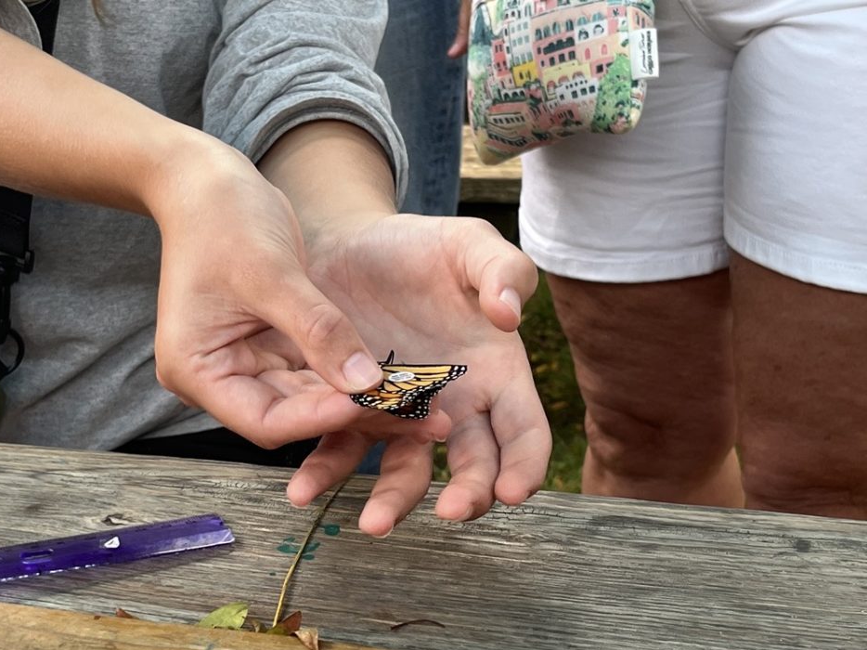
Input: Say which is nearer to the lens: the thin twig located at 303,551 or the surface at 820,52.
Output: Between the thin twig located at 303,551 and the surface at 820,52, the one more in the foreground is the thin twig located at 303,551.
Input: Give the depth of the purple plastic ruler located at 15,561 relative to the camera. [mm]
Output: The depth of the purple plastic ruler located at 15,561 is 612 mm.
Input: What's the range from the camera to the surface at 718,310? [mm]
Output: From the look of it, the surface at 718,310 is 907 mm from the camera.
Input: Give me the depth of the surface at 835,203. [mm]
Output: The surface at 835,203 appears at a camera distance of 780 mm.
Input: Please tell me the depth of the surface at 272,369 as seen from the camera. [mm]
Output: From where the picture was taken, the surface at 272,369 is about 662 mm away.
